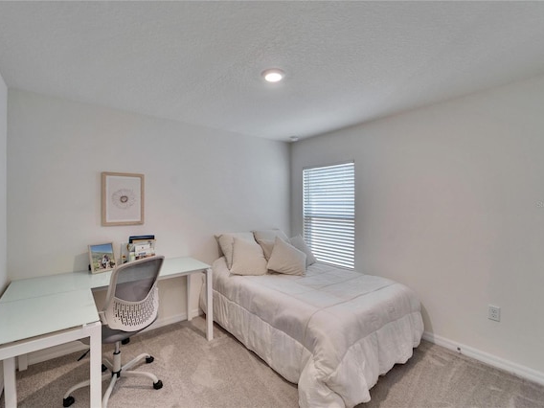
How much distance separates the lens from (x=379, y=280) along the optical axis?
2.69 meters

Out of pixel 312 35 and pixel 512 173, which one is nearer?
pixel 312 35

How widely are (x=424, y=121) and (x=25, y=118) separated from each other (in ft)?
12.3

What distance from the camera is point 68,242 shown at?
2.37 meters

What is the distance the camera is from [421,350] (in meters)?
2.46

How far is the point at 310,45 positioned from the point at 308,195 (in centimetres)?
252

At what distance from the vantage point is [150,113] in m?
2.78

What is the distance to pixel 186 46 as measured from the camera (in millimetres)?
1604

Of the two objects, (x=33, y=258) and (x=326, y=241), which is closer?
(x=33, y=258)

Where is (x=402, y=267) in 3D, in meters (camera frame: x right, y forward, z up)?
(1.41, 2.83, -0.69)

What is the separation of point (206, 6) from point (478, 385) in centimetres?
310

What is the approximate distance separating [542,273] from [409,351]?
1.18m

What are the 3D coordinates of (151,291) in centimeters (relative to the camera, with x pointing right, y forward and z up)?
(-92, 194, -67)

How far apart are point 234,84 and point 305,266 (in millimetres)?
1986

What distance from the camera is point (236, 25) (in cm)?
143

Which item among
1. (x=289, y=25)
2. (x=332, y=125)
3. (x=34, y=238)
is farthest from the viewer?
(x=332, y=125)

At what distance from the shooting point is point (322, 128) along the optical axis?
3.40m

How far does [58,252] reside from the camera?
232 centimetres

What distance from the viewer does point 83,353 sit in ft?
7.65

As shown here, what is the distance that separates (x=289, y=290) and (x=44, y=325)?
5.67 feet

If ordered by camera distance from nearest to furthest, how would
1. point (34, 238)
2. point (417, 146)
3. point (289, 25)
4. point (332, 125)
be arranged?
point (289, 25)
point (34, 238)
point (417, 146)
point (332, 125)

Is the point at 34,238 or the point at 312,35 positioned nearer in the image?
the point at 312,35

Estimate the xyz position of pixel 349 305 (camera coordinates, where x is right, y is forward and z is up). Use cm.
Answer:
(60, 205, -80)
